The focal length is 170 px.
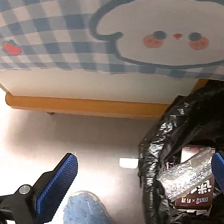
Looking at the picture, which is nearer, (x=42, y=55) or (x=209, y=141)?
(x=42, y=55)

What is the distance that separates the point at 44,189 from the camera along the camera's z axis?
0.250 ft

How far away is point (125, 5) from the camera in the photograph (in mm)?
93

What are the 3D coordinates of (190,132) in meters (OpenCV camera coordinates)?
(0.130, 0.035, 0.253)

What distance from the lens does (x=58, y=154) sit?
0.452 metres

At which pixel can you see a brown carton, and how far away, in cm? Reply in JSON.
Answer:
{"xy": [195, 198], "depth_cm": 31.3}

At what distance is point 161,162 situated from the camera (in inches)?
7.13

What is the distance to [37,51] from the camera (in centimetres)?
14.7

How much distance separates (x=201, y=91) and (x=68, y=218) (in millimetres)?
402

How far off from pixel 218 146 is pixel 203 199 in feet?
0.441

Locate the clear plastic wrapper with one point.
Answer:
[186,175]

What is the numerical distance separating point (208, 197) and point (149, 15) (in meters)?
0.395

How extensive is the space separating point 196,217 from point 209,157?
0.521 ft

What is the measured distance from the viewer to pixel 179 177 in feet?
1.020

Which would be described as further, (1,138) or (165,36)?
(1,138)

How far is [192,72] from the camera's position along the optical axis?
147 mm

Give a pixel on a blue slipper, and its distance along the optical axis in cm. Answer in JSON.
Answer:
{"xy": [91, 219], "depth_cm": 33.0}

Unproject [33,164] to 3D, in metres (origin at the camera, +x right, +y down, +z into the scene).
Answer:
(-0.243, 0.155, 0.448)

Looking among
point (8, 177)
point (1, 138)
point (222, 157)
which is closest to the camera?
point (222, 157)

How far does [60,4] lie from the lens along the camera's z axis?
0.096 meters

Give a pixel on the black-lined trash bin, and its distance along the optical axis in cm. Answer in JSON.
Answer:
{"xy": [159, 127], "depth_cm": 18.2}
